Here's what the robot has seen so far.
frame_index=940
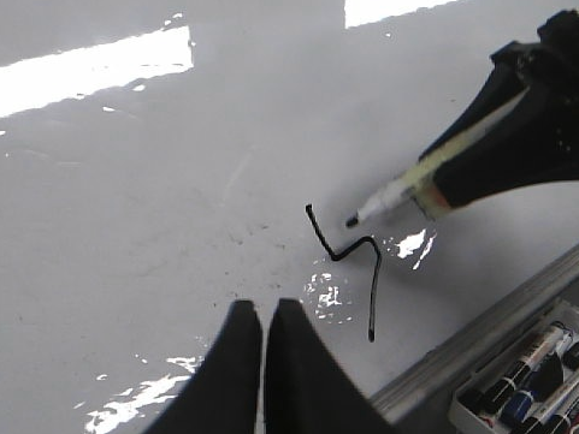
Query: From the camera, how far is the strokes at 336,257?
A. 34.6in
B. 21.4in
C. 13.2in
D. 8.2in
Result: C
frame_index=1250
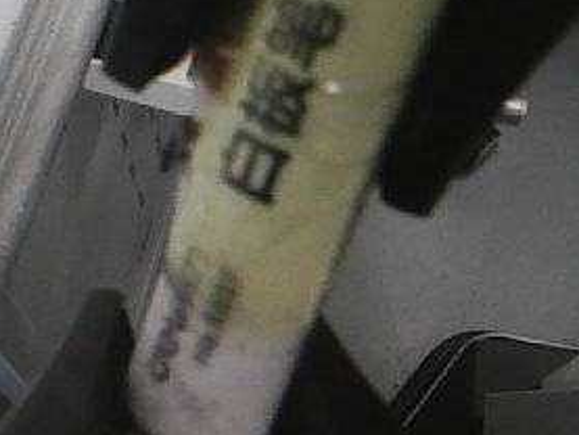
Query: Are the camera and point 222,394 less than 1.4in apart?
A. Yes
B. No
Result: B
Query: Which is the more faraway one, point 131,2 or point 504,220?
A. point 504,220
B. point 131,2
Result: A
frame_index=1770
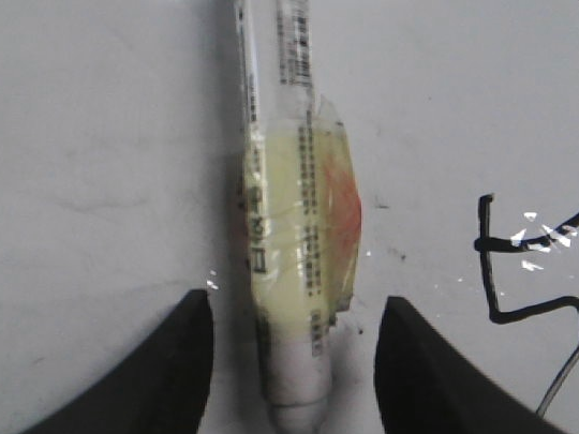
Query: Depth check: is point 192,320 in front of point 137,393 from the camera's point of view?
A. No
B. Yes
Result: A
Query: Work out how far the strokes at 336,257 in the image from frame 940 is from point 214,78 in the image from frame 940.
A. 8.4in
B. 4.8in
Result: B
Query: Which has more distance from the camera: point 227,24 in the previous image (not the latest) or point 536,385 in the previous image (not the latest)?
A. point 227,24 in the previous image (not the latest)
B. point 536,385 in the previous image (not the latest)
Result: B
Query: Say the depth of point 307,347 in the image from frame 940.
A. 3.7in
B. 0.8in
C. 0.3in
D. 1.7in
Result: A
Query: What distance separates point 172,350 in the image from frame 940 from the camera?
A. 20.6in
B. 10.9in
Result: B
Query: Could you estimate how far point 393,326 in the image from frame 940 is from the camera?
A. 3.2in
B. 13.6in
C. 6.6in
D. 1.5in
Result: B
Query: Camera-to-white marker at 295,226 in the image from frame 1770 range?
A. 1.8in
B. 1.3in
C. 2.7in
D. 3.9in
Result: D
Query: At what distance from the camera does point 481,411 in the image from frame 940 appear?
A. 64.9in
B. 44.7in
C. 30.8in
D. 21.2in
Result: D
